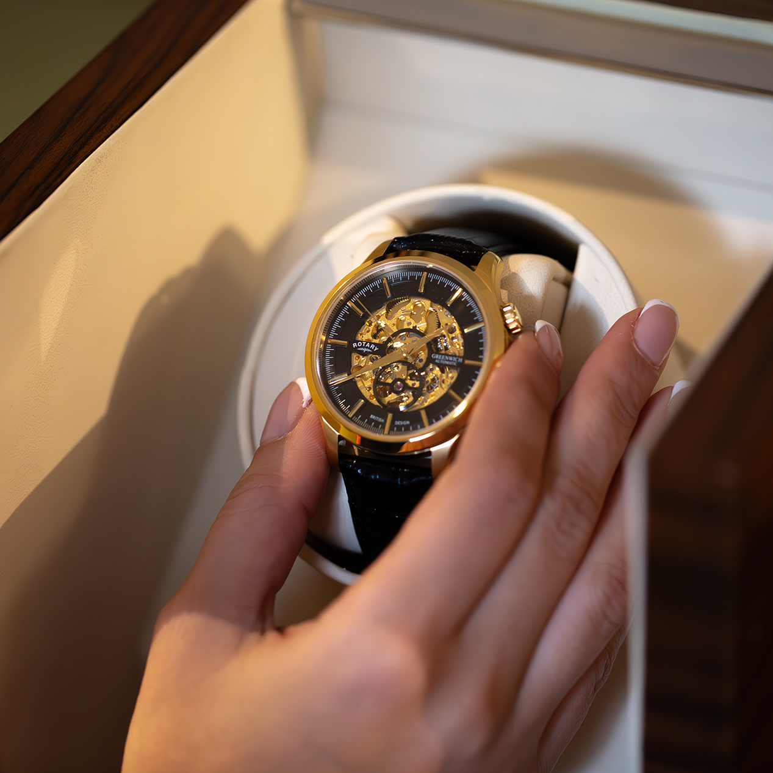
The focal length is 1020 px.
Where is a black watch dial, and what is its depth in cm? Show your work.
Location: (402, 348)
Edge pixels: (355, 427), (446, 271)
Apparent size = √((446 - 355)² + (427 - 271)²) = 181 px
Physical size ≈ 3.8 cm
Distance from the camera = focal length · physical size / apparent size = 1020 · 3.8 / 181 = 21.4 cm
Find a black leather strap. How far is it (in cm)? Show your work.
Location: (395, 478)
Edge pixels: (351, 564), (462, 228)
Apparent size = √((462 - 351)² + (564 - 228)²) = 354 px
Physical size ≈ 7.4 cm
Distance from the camera = focal length · physical size / apparent size = 1020 · 7.4 / 354 = 21.3 cm
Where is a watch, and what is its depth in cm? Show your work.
Location: (410, 367)
Edge pixels: (329, 557), (465, 230)
Apparent size = √((465 - 329)² + (557 - 230)²) = 354 px
Physical size ≈ 7.4 cm
Distance from the camera = focal length · physical size / apparent size = 1020 · 7.4 / 354 = 21.3 cm
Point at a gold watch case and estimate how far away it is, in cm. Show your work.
Location: (460, 414)
Edge pixels: (330, 459), (495, 255)
Apparent size = √((495 - 330)² + (459 - 255)²) = 262 px
Physical size ≈ 5.4 cm
Distance from the camera = focal length · physical size / apparent size = 1020 · 5.4 / 262 = 21.0 cm
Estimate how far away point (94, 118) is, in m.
0.207
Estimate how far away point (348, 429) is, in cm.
20.8
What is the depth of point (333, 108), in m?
0.270
